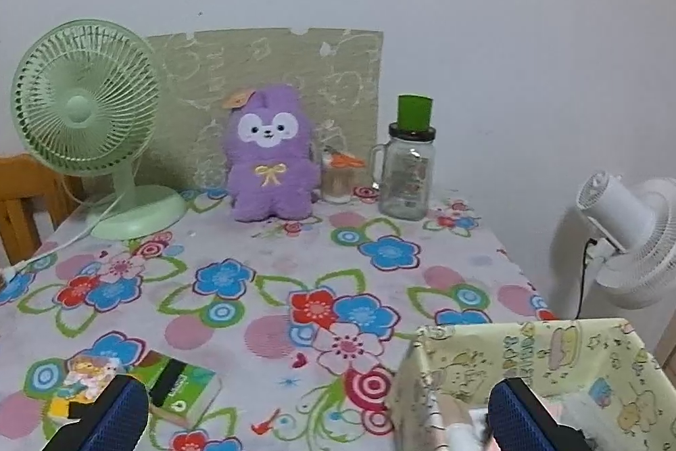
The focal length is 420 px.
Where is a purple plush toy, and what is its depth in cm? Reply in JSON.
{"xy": [274, 161], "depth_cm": 60.6}
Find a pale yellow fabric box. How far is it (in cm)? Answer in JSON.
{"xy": [463, 368], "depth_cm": 29.1}
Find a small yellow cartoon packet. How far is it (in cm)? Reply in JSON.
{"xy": [84, 381], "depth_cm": 31.9}
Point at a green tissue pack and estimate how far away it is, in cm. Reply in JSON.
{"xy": [179, 385], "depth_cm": 32.5}
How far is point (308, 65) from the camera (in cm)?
64.9
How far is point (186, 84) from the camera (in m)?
0.648
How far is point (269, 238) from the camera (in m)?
0.587
